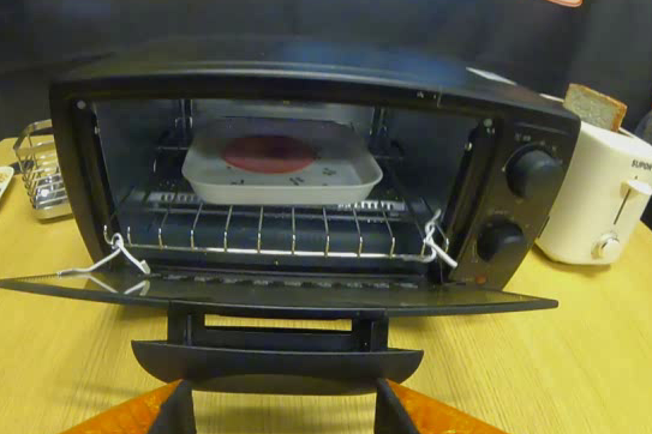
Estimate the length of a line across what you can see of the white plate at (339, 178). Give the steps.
Physical size ≈ 15.0 cm
Opposite edges: (184, 160), (377, 163)
Size in pixels = √((377 - 184)² + (163 - 160)²) = 193 px
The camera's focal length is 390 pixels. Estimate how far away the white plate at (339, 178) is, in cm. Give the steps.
Depth = focal length × physical size / size in pixels = 390 × 15.0 / 193 = 30.3 cm
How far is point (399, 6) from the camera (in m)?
0.544
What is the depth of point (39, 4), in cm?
47.3
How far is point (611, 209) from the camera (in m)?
0.293
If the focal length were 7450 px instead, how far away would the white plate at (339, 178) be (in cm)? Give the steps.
Depth = focal length × physical size / size in pixels = 7450 × 15.0 / 193 = 579.0 cm
